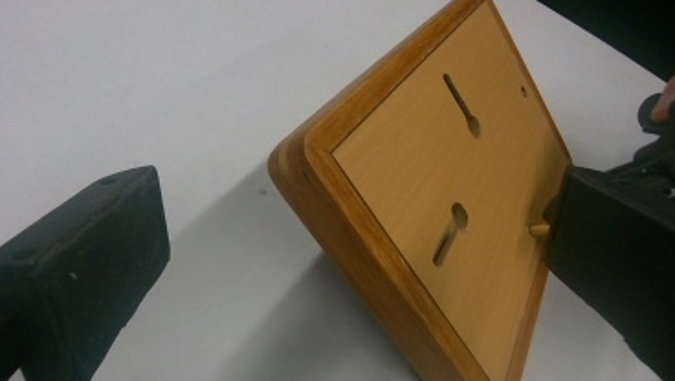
**Calculate the distance from pixel column 202, row 206 to pixel column 94, row 347. I need it in mm.**
110

**I need to know: is pixel column 380, row 21 nearer the camera than pixel column 202, row 206 is?**
no

**Say whether pixel column 472, row 231 is located less than 90 mm from the camera that shot this.**
no

**From where this photo was taken, how far away is pixel column 246, row 242, in mm?**
166

